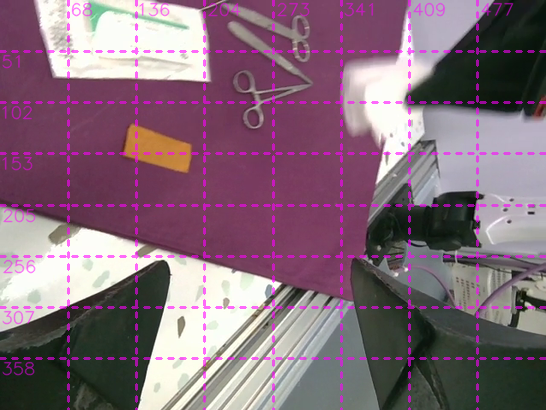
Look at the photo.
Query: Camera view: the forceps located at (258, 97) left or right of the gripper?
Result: left
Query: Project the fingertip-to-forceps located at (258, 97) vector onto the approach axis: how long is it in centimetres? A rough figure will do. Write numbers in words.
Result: twenty-three centimetres
